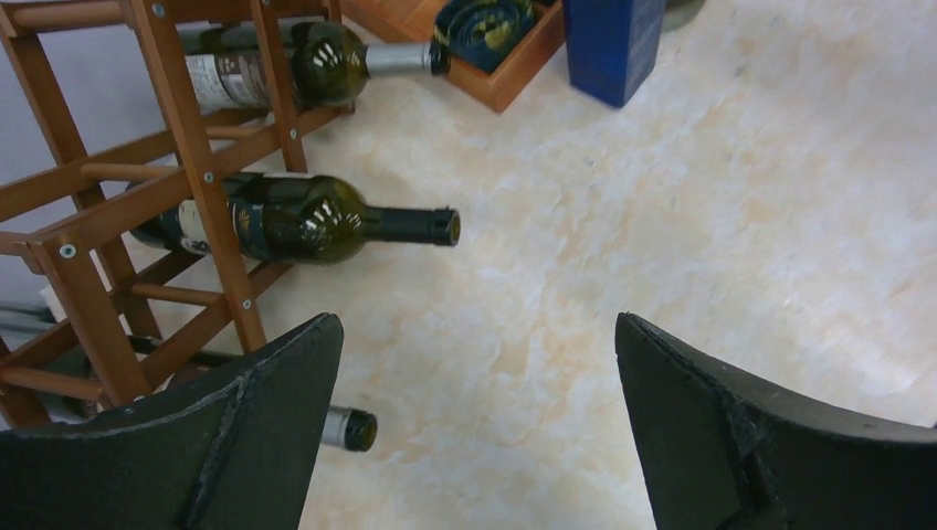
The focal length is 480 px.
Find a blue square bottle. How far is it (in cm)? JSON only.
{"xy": [613, 27], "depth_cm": 35.2}
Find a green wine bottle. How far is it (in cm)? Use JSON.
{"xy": [304, 218], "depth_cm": 36.3}
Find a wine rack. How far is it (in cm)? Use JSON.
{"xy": [53, 248], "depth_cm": 25.0}
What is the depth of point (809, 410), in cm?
7.8
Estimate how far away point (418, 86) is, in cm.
50.4
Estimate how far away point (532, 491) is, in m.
0.368
